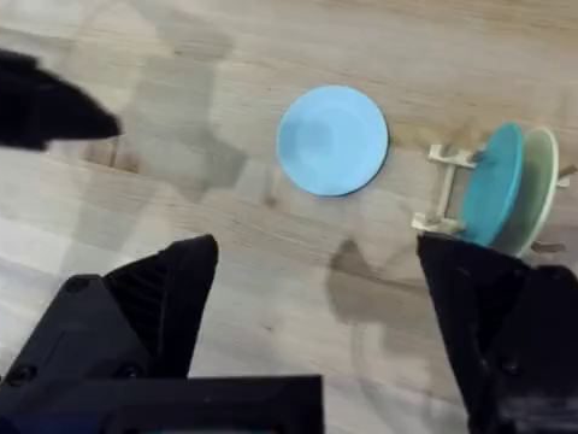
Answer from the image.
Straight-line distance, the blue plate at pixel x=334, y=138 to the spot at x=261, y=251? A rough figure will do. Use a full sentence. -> Measured in 3D, the distance from the blue plate at pixel x=334, y=138 to the spot at x=261, y=251 is 14 centimetres.
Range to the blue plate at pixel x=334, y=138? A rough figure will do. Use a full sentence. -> The blue plate at pixel x=334, y=138 has a depth from the camera of 45 centimetres.
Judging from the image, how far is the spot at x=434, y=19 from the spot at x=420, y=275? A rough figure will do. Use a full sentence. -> The spot at x=434, y=19 and the spot at x=420, y=275 are 26 centimetres apart.
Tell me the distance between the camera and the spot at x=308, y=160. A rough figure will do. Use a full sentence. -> The camera sees the spot at x=308, y=160 at a depth of 45 centimetres.
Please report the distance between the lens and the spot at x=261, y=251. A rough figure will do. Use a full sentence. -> Looking through the camera, the spot at x=261, y=251 is about 47 centimetres away.
